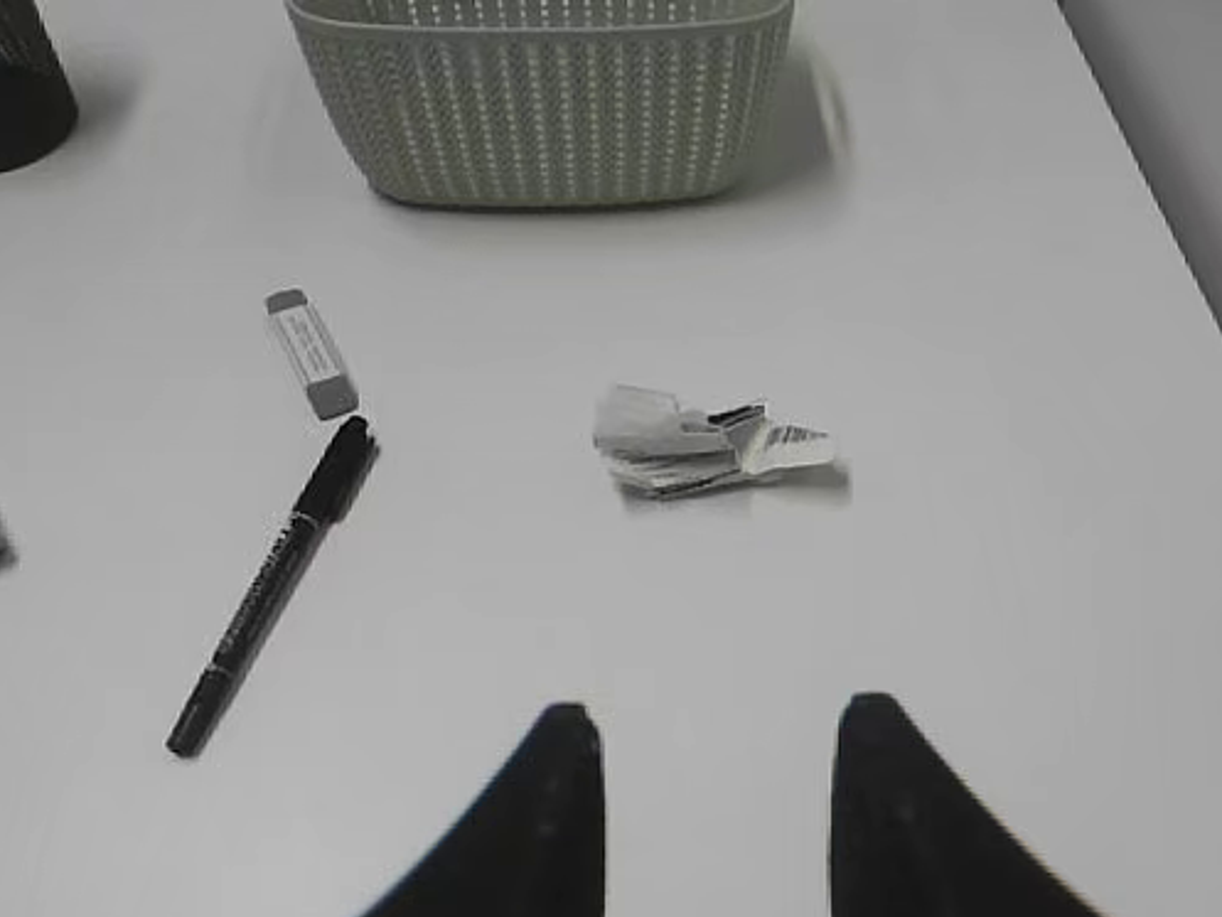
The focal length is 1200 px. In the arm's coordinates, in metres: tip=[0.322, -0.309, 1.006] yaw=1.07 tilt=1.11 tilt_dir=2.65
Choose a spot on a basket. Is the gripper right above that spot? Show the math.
Basket: at (463, 99)
Where the gripper would land: below the picture
Error right in the picture ≈ -0.094 m
Error up in the picture ≈ 0.365 m
Picture right, in the arm's axes = (cos(yaw), sin(yaw)) = (cos(1.07), sin(1.07)) = (0.480, 0.877)
Picture up, in the arm's axes = (-sin(yaw), cos(yaw)) = (-0.877, 0.480)
Move = error right × picture right + error up × picture up = -0.094 × (0.480, 0.877) + 0.365 × (-0.877, 0.480) = (-0.365, 0.093) m
Goal = tip + move = (0.322, -0.309) + (-0.365, 0.093) = (-0.043, -0.216) m
Distance to move = √((-0.365)² + 0.093²) = 0.377 m
Lined up (within 0.02 m)? 0.377 ≥ 0.02, so no
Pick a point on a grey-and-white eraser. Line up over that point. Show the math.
Grey-and-white eraser: at (298, 325)
Where the gripper would land: below the picture
Error right in the picture ≈ -0.154 m
Error up in the picture ≈ 0.293 m
Picture right, in the arm's axes = (cos(yaw), sin(yaw)) = (cos(1.07), sin(1.07)) = (0.480, 0.877)
Picture up, in the arm's axes = (-sin(yaw), cos(yaw)) = (-0.877, 0.480)
Move = error right × picture right + error up × picture up = -0.154 × (0.480, 0.877) + 0.293 × (-0.877, 0.480) = (-0.331, 0.006) m
Goal = tip + move = (0.322, -0.309) + (-0.331, 0.006) = (-0.009, -0.303) m
Distance to move = √((-0.331)² + 0.006²) = 0.331 m
Lined up before moving (within 0.02 m)? 0.331 ≥ 0.02, so no
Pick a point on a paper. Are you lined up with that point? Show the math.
Paper: at (665, 448)
Where the gripper would land: below the picture
Error right in the picture ≈ -0.018 m
Error up in the picture ≈ 0.232 m
Picture right, in the arm's axes = (cos(yaw), sin(yaw)) = (cos(1.07), sin(1.07)) = (0.480, 0.877)
Picture up, in the arm's axes = (-sin(yaw), cos(yaw)) = (-0.877, 0.480)
Move = error right × picture right + error up × picture up = -0.018 × (0.480, 0.877) + 0.232 × (-0.877, 0.480) = (-0.212, 0.096) m
Goal = tip + move = (0.322, -0.309) + (-0.212, 0.096) = (0.110, -0.213) m
Distance to move = √((-0.212)² + 0.096²) = 0.233 m
Lined up (within 0.02 m)? 0.233 ≥ 0.02, so no
